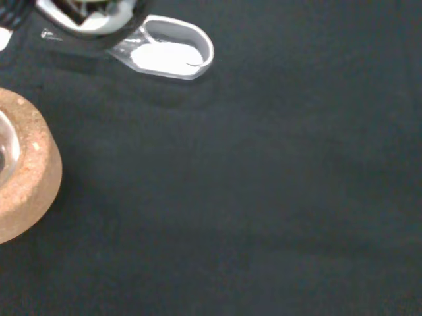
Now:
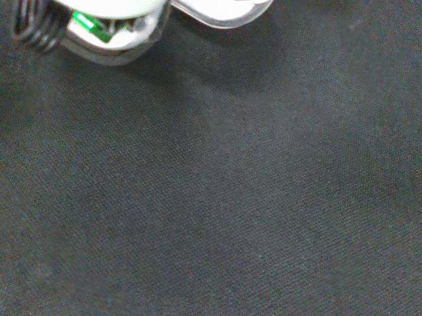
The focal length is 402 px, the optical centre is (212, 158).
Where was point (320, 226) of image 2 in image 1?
[239, 187]
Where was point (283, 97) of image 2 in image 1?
[217, 127]
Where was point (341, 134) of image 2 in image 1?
[248, 142]
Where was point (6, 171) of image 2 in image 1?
[91, 178]
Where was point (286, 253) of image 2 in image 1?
[224, 200]
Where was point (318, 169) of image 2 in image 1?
[237, 160]
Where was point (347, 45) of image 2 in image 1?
[248, 95]
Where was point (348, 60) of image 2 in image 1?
[249, 103]
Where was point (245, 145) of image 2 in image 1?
[200, 153]
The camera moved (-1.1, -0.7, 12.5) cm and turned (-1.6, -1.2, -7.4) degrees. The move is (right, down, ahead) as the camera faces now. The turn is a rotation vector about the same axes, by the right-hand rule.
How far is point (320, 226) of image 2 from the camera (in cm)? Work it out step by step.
Same point in image 1: (239, 187)
Lens distortion: small
With the camera's turn undone = (239, 187) rotated by (1.6, 1.2, 7.4) degrees = (244, 180)
Parallax in x = 244 − 320 = -76 px
Pixels from centre = 244 − 212 = 32 px
Depth = (focal length × move right − pixels from centre × move ahead) / parallax = (402 × (-1.1) − 32 × 12.5) / (-76) = (-442.2 − 400) / (-76) = -842.2 / (-76) = 11.1 cm
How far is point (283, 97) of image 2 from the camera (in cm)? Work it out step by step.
Same point in image 1: (217, 127)
Lens distortion: small
With the camera's turn undone = (217, 127) rotated by (1.6, 1.2, 7.4) degrees = (230, 117)
Parallax in x = 230 − 283 = -53 px
Pixels from centre = 230 − 212 = 18 px
Depth = (focal length × move right − pixels from centre × move ahead) / parallax = (402 × (-1.1) − 18 × 12.5) / (-53) = (-442.2 − 225) / (-53) = -667.2 / (-53) = 12.6 cm
